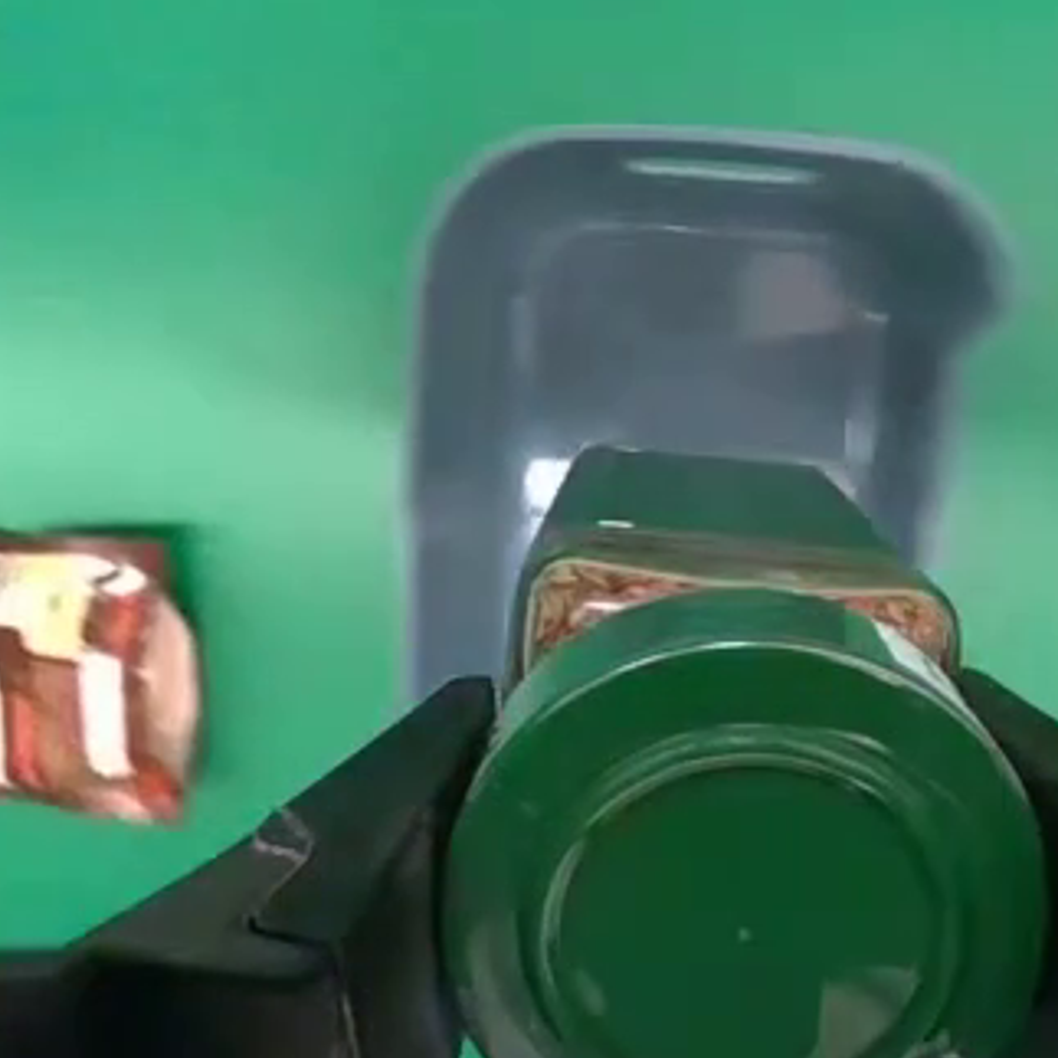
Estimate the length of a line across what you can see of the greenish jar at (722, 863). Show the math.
True span ≈ 4.1 cm
Edges: (450, 863), (1039, 863)
Apparent span = 1039 - 450 = 589 px
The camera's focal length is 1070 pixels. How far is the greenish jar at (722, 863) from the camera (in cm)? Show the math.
Depth = focal length × true span / apparent span = 1070 × 4.1 / 589 = 7.4 cm
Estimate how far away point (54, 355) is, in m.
0.26
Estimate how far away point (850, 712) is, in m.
0.07
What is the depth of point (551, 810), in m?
0.07
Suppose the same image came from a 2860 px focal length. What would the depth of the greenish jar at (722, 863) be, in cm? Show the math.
Depth = focal length × true span / apparent span = 2860 × 4.1 / 589 = 19.9 cm
